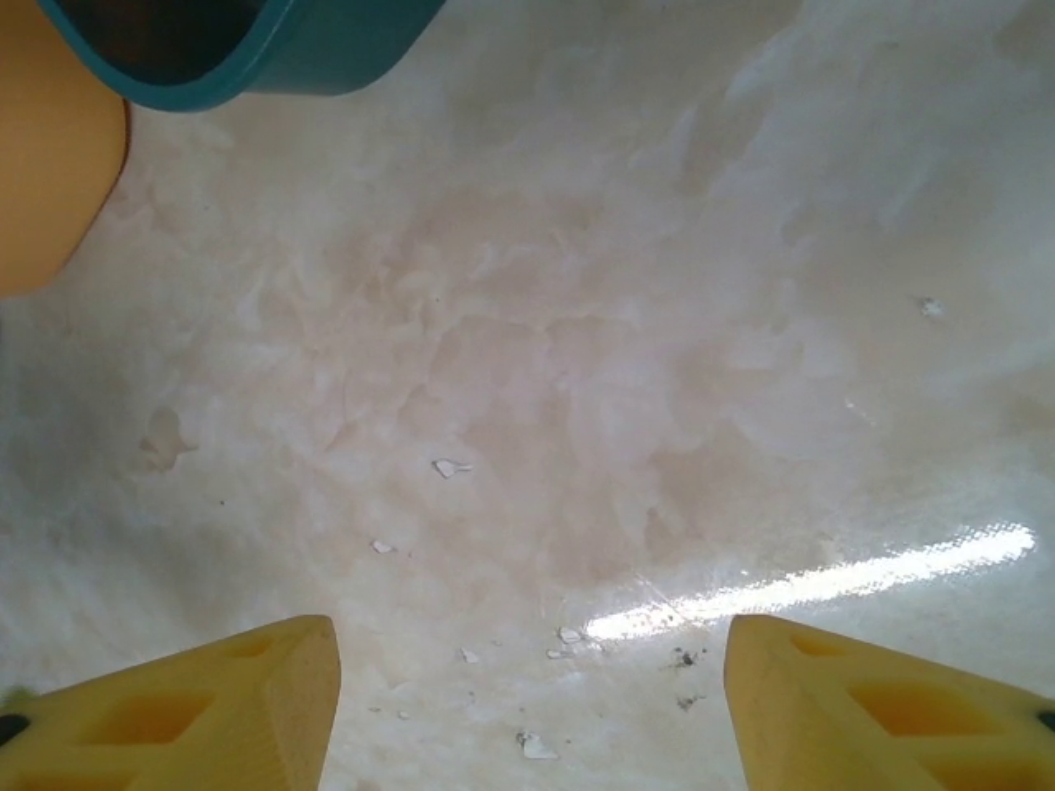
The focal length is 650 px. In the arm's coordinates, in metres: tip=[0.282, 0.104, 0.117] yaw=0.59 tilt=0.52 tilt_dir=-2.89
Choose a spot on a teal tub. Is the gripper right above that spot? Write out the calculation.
Teal tub: pixel (167, 53)
Where the gripper would land: (708, 433)
Offset right in the image ≈ -0.137 m
Offset up in the image ≈ 0.103 m
Image right, in the arm's axes = (cos(yaw), sin(yaw)) = (cos(0.59), sin(0.59)) = (0.831, 0.556)
Image up, in the arm's axes = (-sin(yaw), cos(yaw)) = (-0.556, 0.831)
Move = offset right * image right + offset up * image up = -0.137 * (0.831, 0.556) + 0.103 * (-0.556, 0.831) = (-0.171, 0.009) m
Goal = tip + move = (0.282, 0.104) + (-0.171, 0.009) = (0.111, 0.113) m
Distance to move = sqrt((-0.171)^2 + 0.009^2) = 0.171 m
Lined up (within 0.02 m)? 0.171 >= 0.02, so no
